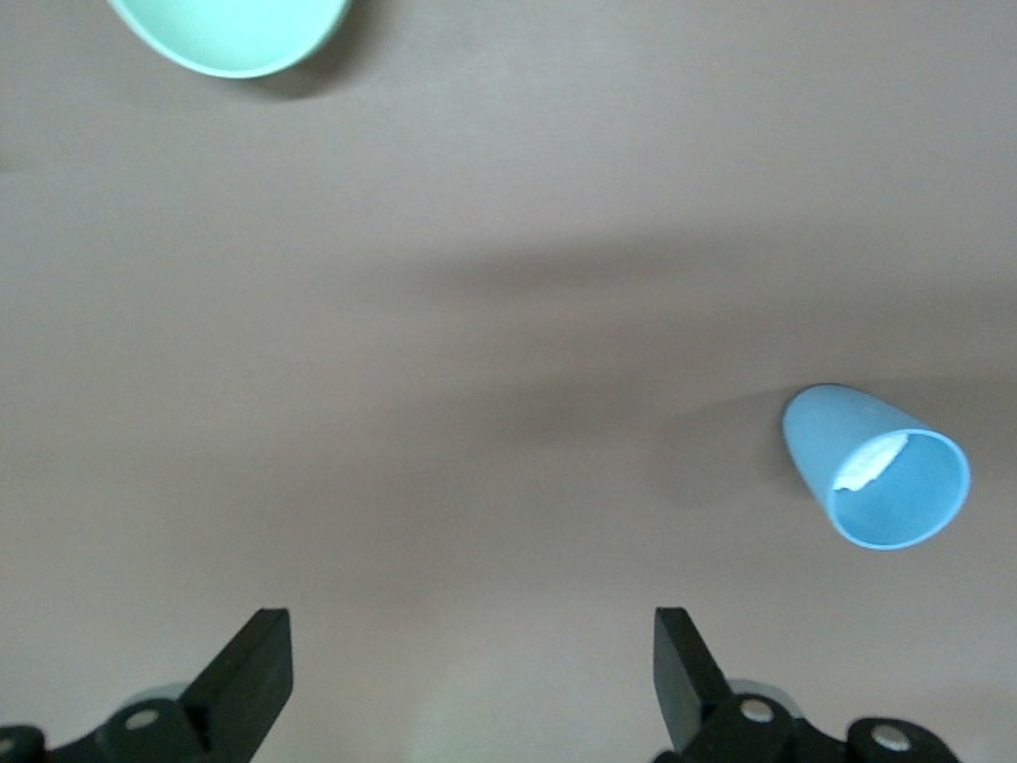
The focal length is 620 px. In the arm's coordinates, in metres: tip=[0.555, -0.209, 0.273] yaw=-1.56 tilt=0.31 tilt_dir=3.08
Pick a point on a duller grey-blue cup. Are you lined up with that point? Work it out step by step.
Duller grey-blue cup: at (874, 471)
Where the gripper would land: (506, 321)
Error right in the image ~ 0.247 m
Error up in the image ~ -0.094 m
Image right, in the arm's axes = (cos(yaw), sin(yaw)) = (cos(-1.56), sin(-1.56)) = (0.011, -1.000)
Image up, in the arm's axes = (-sin(yaw), cos(yaw)) = (1.000, 0.011)
Move = error right * image right + error up * image up = 0.247 * (0.011, -1.000) + (-0.094) * (1.000, 0.011) = (-0.091, -0.248) m
Goal = tip + move = (0.555, -0.209) + (-0.091, -0.248) = (0.464, -0.457) m
Distance to move = sqrt((-0.091)**2 + (-0.248)**2) = 0.264 m
Lined up (within 0.02 m)? 0.264 >= 0.02, so no
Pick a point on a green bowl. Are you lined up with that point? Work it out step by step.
Green bowl: at (239, 24)
Where the gripper would land: (506, 321)
Error right in the image ~ -0.148 m
Error up in the image ~ 0.179 m
Image right, in the arm's axes = (cos(yaw), sin(yaw)) = (cos(-1.56), sin(-1.56)) = (0.011, -1.000)
Image up, in the arm's axes = (-sin(yaw), cos(yaw)) = (1.000, 0.011)
Move = error right * image right + error up * image up = -0.148 * (0.011, -1.000) + 0.179 * (1.000, 0.011) = (0.177, 0.150) m
Goal = tip + move = (0.555, -0.209) + (0.177, 0.150) = (0.732, -0.059) m
Distance to move = sqrt(0.177**2 + 0.150**2) = 0.232 m
Lined up (within 0.02 m)? 0.232 >= 0.02, so no
